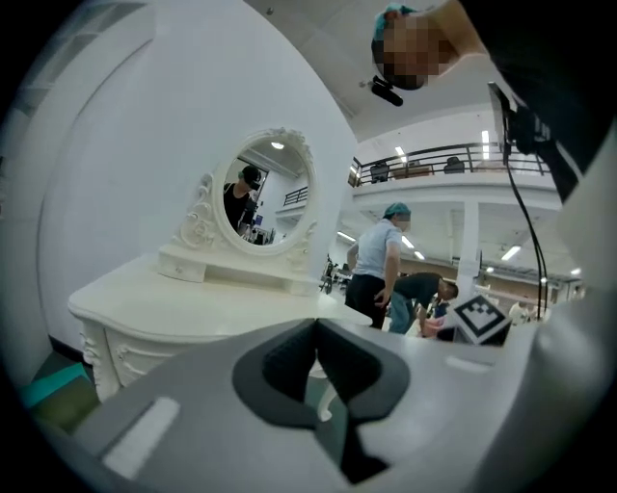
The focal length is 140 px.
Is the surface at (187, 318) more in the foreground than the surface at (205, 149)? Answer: Yes.
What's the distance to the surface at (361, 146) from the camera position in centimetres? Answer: 407.7
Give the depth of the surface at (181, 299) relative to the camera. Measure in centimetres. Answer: 29.9
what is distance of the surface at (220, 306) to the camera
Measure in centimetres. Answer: 35.8
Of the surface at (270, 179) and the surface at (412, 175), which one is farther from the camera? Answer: surface at (412, 175)
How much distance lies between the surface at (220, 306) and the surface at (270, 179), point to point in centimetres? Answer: 60.8
